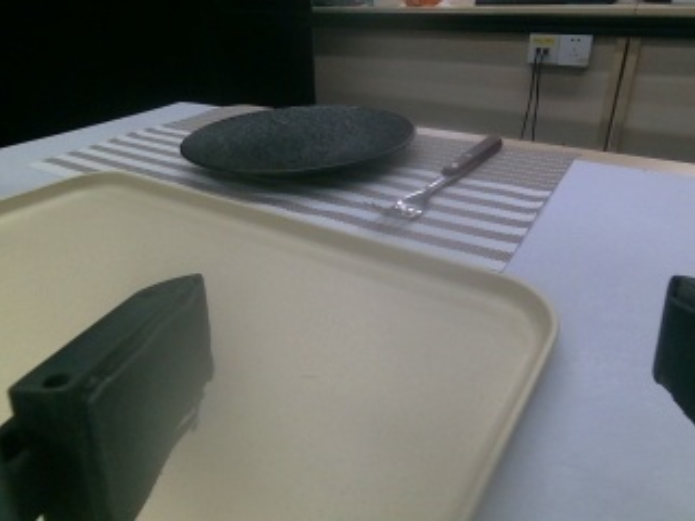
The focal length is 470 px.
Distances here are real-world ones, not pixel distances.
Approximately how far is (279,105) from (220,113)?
2.516ft

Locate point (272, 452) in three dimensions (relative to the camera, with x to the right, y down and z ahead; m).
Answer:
(-0.025, 0.065, 0.162)

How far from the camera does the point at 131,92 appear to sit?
94.2 centimetres

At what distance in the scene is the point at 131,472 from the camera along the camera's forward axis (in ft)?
0.219

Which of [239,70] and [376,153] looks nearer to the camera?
[376,153]

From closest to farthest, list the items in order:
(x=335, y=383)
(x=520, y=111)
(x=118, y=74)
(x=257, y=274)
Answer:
(x=335, y=383), (x=257, y=274), (x=118, y=74), (x=520, y=111)

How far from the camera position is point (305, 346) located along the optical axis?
0.208 meters

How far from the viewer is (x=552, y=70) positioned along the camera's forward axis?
4.392ft

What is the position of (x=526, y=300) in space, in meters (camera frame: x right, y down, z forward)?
(0.083, 0.019, 0.212)

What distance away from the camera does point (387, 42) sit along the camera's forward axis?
5.012ft

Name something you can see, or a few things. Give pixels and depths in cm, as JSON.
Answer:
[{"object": "fork", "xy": [439, 181], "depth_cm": 36.0}]

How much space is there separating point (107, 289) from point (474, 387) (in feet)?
0.644

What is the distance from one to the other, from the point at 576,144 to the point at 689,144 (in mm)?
300

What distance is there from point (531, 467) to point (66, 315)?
222 millimetres

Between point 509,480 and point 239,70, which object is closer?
point 509,480

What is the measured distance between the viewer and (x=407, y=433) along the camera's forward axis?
0.164 m

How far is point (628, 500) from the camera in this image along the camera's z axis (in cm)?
13.7

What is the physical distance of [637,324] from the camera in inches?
8.07
